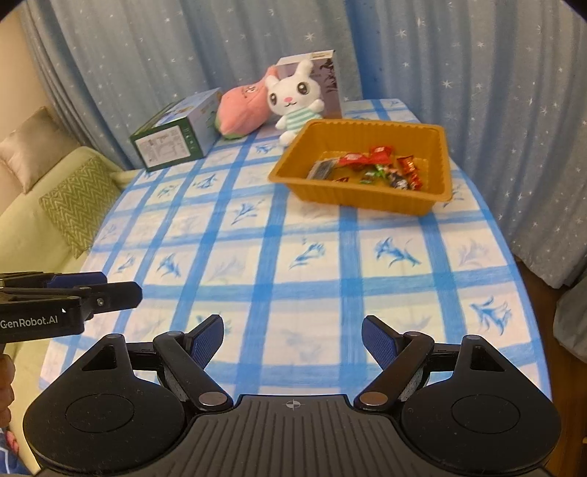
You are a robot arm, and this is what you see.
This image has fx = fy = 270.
Input: Of the spot at pixel 234,100 and the spot at pixel 465,346, is the latter farther from the camera? Return a boolean.
Output: false
Input: Of the spot at pixel 384,362 and the spot at pixel 279,156, is the latter farther from the camera? Return a boolean.
Output: true
Input: Of the spot at pixel 331,357 and the spot at pixel 80,347, is the latter farther from the camera? Return a boolean.
Output: true
Input: From where this photo was taken, how far away is the spot at pixel 306,227, in centimeters?
Output: 42.3 centimetres
Input: Estimate how far the spot at pixel 234,100 lies from the spot at pixel 80,347 in the physical scene. In centimeters, please.
Output: 66.4 centimetres
